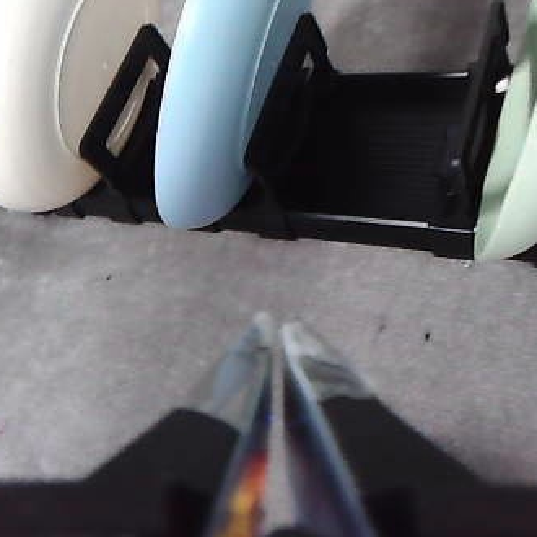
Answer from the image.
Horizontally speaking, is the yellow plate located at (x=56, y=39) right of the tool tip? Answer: No.
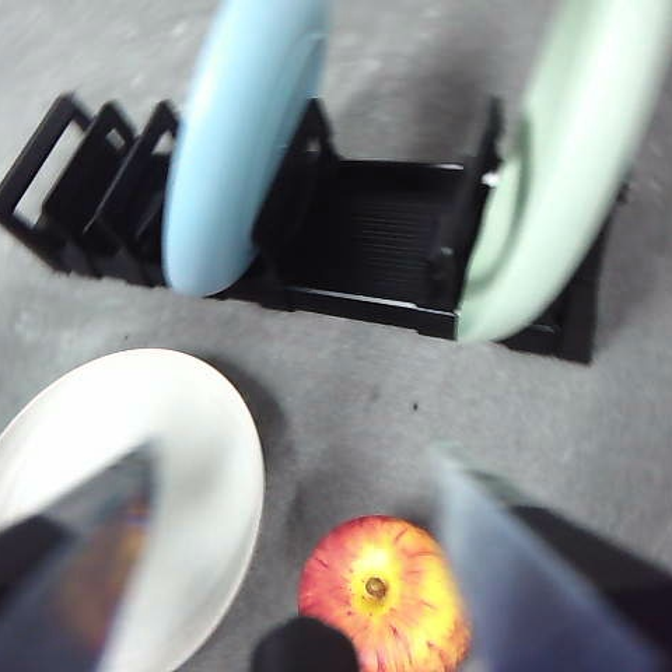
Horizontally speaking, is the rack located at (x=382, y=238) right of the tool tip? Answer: Yes.
